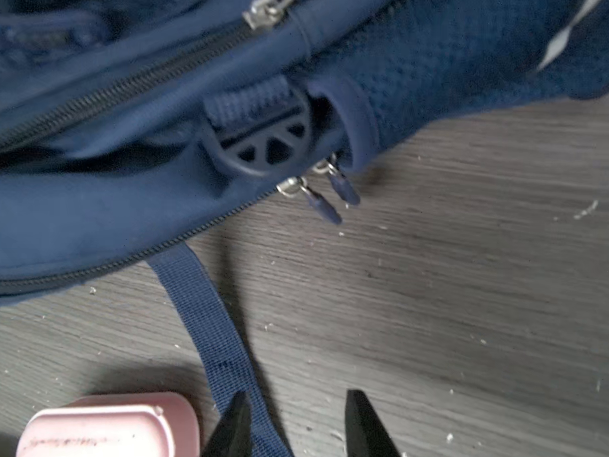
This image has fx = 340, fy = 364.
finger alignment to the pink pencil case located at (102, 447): 9.4 centimetres to the left; 6.9 centimetres down.
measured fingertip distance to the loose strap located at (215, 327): 9.7 centimetres.
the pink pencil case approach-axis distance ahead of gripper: 2.9 centimetres.
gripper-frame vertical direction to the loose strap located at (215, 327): Down.
